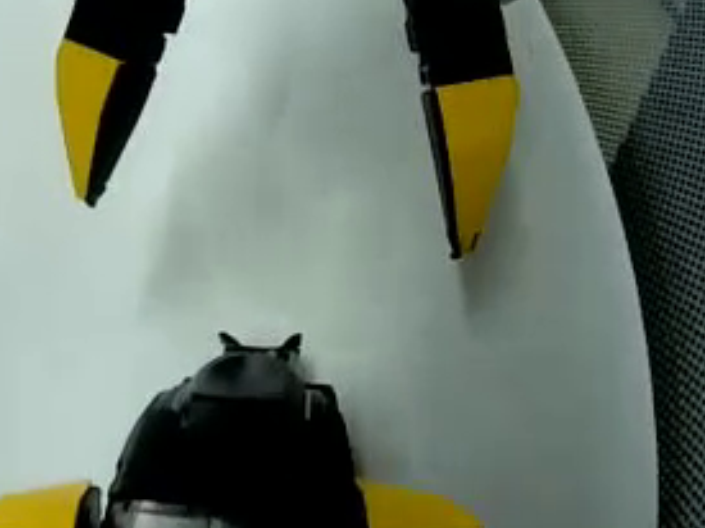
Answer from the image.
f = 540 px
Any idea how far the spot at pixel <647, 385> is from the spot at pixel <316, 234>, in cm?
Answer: roughly 14.7 cm
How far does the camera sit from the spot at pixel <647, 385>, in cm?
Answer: roughly 19.1 cm
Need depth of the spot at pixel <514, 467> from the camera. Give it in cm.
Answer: roughly 17.4 cm
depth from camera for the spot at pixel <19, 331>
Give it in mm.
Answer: roughly 174 mm
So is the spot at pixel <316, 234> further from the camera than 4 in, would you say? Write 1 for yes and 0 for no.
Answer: 1
